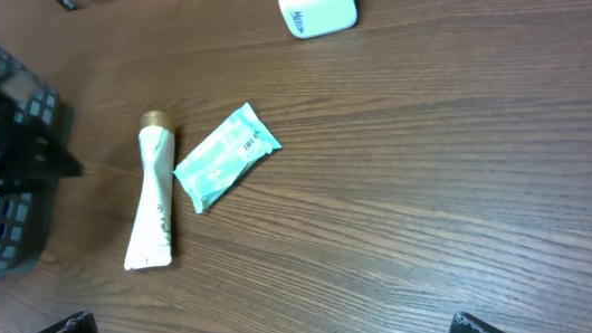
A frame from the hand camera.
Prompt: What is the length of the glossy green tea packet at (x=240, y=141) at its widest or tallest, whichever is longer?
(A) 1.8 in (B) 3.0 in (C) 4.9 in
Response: (C)

